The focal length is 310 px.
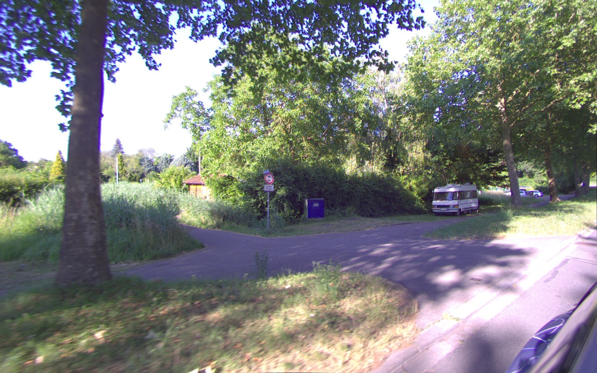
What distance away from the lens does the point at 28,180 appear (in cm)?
1656

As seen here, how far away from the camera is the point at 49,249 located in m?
10.3

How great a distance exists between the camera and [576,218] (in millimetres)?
12078

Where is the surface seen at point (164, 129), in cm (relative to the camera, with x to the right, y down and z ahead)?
(-988, -387, 2334)

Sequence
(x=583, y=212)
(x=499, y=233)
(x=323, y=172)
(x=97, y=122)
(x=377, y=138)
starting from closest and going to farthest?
(x=97, y=122)
(x=499, y=233)
(x=583, y=212)
(x=323, y=172)
(x=377, y=138)

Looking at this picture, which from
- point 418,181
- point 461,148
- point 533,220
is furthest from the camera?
point 461,148

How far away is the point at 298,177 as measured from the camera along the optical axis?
1867 centimetres

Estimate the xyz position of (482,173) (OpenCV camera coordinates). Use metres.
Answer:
(21.88, -1.00, 35.94)

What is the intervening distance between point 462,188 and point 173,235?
77.5ft

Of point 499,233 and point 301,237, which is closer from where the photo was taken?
point 499,233

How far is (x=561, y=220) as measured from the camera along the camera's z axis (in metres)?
11.3

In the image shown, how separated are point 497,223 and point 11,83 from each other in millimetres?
14768

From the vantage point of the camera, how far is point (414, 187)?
29348 millimetres

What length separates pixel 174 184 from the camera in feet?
87.5

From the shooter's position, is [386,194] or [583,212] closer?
[583,212]

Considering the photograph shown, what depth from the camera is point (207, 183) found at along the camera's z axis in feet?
70.5

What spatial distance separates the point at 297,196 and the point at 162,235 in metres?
8.94

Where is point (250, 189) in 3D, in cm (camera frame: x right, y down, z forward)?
(-266, 37, 1874)

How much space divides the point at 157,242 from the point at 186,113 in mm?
14027

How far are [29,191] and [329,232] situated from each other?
15834mm

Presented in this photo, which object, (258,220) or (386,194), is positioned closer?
(258,220)

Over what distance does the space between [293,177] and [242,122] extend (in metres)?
9.43

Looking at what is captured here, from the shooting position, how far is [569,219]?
11483 mm
